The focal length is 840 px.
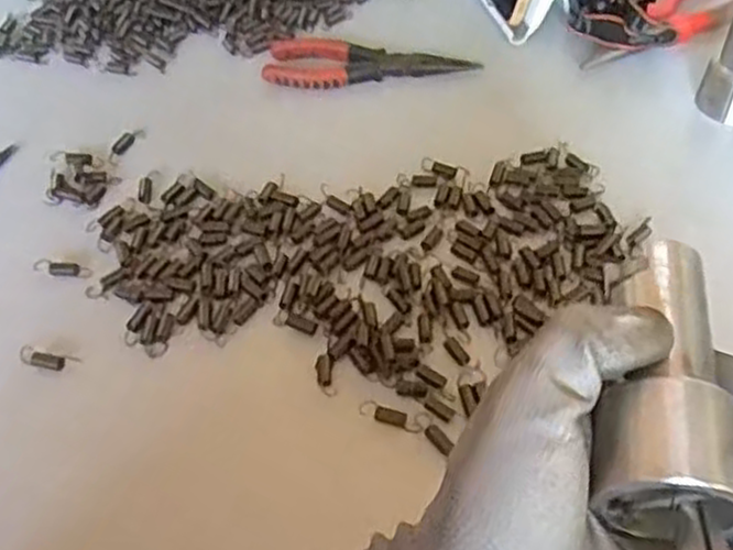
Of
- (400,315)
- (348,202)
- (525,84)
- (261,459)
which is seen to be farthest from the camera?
(525,84)

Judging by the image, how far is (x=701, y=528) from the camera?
24.6cm

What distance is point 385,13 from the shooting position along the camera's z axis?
0.682 m

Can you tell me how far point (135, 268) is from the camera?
1.710 feet

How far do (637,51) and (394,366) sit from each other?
33.5 cm

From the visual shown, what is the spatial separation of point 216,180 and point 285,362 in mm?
152

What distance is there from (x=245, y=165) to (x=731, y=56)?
0.343 m

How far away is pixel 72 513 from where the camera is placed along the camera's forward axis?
0.431 metres

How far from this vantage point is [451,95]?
61.4 centimetres

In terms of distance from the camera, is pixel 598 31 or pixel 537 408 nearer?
pixel 537 408

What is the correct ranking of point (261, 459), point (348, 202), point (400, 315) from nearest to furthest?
point (261, 459)
point (400, 315)
point (348, 202)

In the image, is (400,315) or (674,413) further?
(400,315)

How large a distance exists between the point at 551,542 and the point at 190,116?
1.492 feet

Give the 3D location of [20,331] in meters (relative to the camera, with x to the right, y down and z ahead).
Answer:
(-0.201, 0.033, 0.498)

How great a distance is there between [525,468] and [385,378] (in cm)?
22.9

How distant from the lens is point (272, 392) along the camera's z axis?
466 mm

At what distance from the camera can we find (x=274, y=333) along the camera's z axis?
491 millimetres

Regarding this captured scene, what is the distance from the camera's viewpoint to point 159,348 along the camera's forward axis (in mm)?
489

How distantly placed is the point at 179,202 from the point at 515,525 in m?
0.377

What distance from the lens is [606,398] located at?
26.4 centimetres

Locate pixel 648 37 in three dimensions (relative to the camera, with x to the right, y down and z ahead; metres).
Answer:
(0.212, -0.178, 0.611)

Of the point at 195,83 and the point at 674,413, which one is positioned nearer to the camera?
the point at 674,413

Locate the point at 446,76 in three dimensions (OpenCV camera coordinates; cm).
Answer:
(6.0, -15.0, 62.3)
